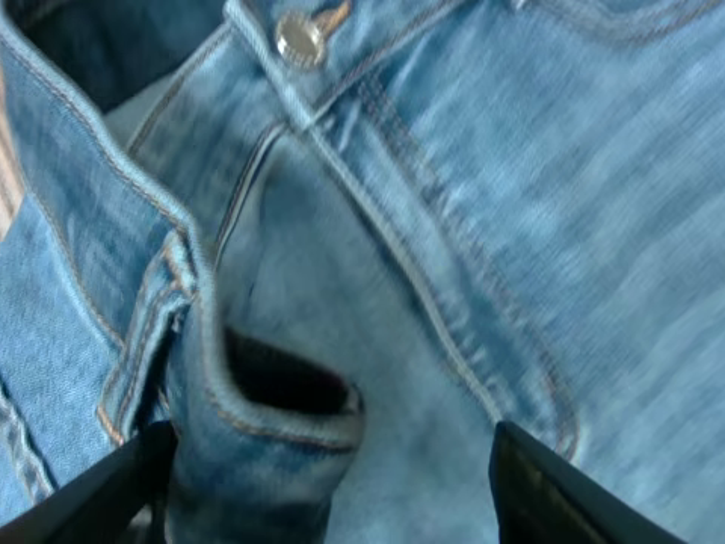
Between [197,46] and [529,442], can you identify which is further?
[197,46]

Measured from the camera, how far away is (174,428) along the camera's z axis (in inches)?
3.69

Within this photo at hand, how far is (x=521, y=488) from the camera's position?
3.22 inches

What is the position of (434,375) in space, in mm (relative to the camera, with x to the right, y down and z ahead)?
(25, 36, 173)

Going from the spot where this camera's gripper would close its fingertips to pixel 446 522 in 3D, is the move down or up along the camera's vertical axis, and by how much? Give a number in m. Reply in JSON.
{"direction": "down", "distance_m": 0.057}

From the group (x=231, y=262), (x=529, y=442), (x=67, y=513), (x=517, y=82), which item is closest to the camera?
(x=67, y=513)

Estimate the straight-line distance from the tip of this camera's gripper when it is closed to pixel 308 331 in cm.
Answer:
6.8

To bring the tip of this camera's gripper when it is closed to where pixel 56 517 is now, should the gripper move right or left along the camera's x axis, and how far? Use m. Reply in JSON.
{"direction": "left", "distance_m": 0.032}

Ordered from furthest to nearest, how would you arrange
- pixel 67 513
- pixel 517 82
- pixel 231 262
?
pixel 517 82, pixel 231 262, pixel 67 513

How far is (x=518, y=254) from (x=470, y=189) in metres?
0.030

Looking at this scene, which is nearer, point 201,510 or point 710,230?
point 201,510

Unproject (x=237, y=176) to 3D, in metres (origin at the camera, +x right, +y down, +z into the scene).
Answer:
(-0.039, -0.030, 0.153)

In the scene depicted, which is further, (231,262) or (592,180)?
(592,180)

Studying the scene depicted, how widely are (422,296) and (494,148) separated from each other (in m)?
0.058

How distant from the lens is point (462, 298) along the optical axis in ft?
0.573

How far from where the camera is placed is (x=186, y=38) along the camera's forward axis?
15.3cm

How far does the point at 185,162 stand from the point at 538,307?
0.433 ft

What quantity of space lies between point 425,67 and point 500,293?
0.082 meters

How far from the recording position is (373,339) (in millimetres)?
167

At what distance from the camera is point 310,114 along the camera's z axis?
0.154 metres

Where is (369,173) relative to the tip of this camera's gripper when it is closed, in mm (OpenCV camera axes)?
(7, -66, 66)

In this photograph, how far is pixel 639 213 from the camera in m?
0.185

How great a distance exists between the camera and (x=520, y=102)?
173 millimetres

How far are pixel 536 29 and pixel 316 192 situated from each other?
96mm

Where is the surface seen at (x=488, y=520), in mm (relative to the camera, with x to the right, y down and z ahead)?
(46, 91, 180)

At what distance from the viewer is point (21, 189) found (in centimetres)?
15.0

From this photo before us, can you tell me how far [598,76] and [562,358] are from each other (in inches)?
4.04
